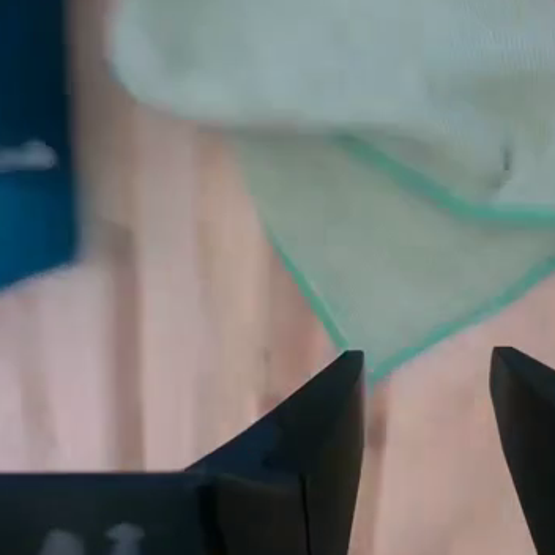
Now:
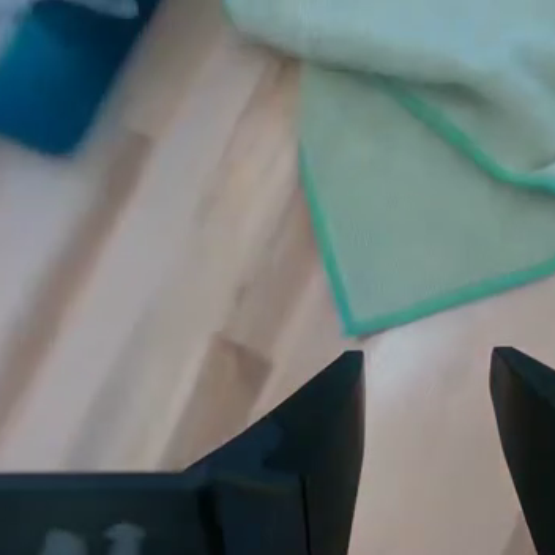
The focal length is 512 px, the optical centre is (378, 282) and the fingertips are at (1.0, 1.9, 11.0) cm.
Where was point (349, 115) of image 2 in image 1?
[294, 178]
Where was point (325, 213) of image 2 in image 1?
[306, 273]
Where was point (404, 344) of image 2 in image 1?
[411, 377]
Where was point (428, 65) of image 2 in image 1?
[345, 122]
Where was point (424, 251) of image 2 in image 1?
[405, 292]
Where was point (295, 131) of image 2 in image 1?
[251, 198]
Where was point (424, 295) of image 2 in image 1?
[417, 332]
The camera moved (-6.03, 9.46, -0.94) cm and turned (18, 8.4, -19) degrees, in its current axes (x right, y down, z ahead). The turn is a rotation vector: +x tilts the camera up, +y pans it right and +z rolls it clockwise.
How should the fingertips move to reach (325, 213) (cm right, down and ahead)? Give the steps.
In image 1: (306, 273)
Lens distortion: small
Without the rotation = (306, 273) rotated by (-18, -8.4, 19) degrees = (203, 400)
Parallax in y = 400 - 213 = 187 px
Pixels from centre = 400 - 282 = 118 px
Depth = (focal length * move down - pixels from centre * move ahead) / parallax = (512 * 9.46 - 118 * (-0.94)) / 187 = (4843.52 - (-110.92)) / 187 = 4954.44 / 187 = 26.5 cm
Right of the camera = (x - centre x) * depth / focal length = (325 - 378) * 26.5 / 512 = -2.7 cm
Down from the camera = (y - centre y) * depth / focal length = (213 - 282) * 26.5 / 512 = -3.6 cm
From the fingertips = (right, down, depth) - fingertips = (-2.7, -3.6, 26.5) - (1.0, 1.9, 11.0) = (-3.7, -5.5, 15.5) cm
Would closing now pinch that exact spot? no
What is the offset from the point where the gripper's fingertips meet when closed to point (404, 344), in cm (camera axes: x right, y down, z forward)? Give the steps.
In image 1: (411, 377)
Lens distortion: small
Without the rotation = (411, 377) rotated by (-18, -8.4, 19) degrees = (270, 552)
Parallax in y = 552 - 344 = 208 px
Pixels from centre = 552 - 282 = 270 px
Depth = (focal length * move down - pixels from centre * move ahead) / parallax = (512 * 9.46 - 270 * (-0.94)) / 208 = (4843.52 - (-253.8)) / 208 = 5097.32 / 208 = 24.5 cm
Right of the camera = (x - centre x) * depth / focal length = (404 - 378) * 24.5 / 512 = 1.2 cm
Down from the camera = (y - centre y) * depth / focal length = (344 - 282) * 24.5 / 512 = 3.0 cm
From the fingertips = (right, down, depth) - fingertips = (1.2, 3.0, 24.5) - (1.0, 1.9, 11.0) = (0.2, 1.1, 13.5) cm
Would closing now pinch that exact spot? no
